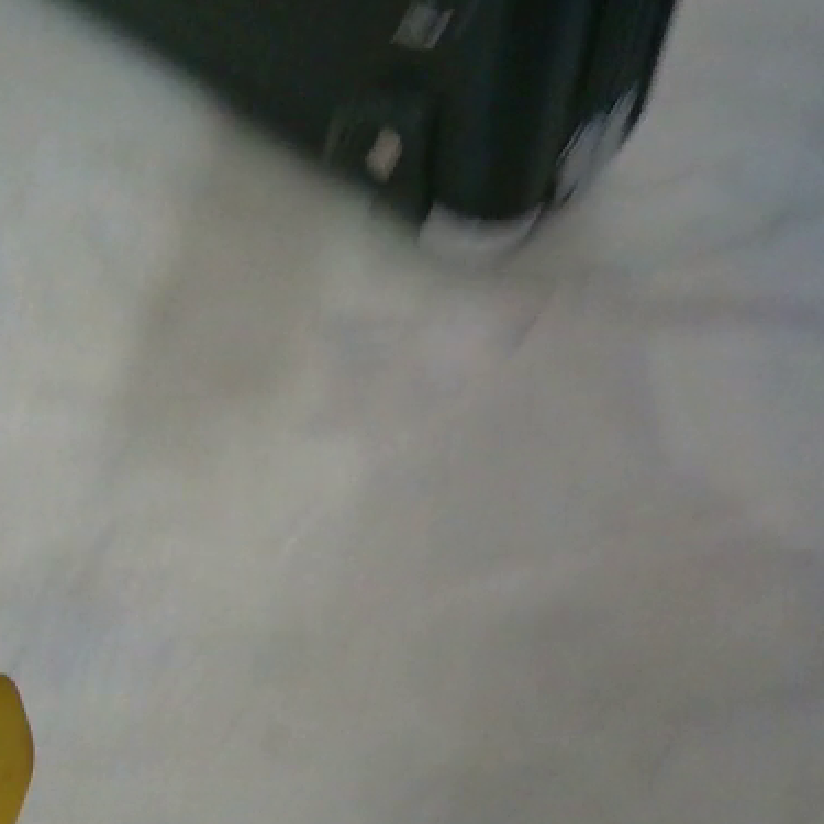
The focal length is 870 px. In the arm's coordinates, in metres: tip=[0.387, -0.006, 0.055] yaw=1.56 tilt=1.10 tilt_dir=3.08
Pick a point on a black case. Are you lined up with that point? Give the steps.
Black case: at (420, 1)
Spot straight below the gripper: (431, 803)
Gap right in the image ≈ -0.008 m
Gap up in the image ≈ 0.097 m
Image right, in the arm's axes = (cos(yaw), sin(yaw)) = (cos(1.56), sin(1.56)) = (0.011, 1.000)
Image up, in the arm's axes = (-sin(yaw), cos(yaw)) = (-1.000, 0.011)
Move = gap right × image right + gap up × image up = -0.008 × (0.011, 1.000) + 0.097 × (-1.000, 0.011) = (-0.097, -0.007) m
Goal = tip + move = (0.387, -0.006) + (-0.097, -0.007) = (0.290, -0.013) m
Length of the move = √((-0.097)² + (-0.007)²) = 0.097 m
Lined up (within 0.02 m)? 0.097 ≥ 0.02, so no
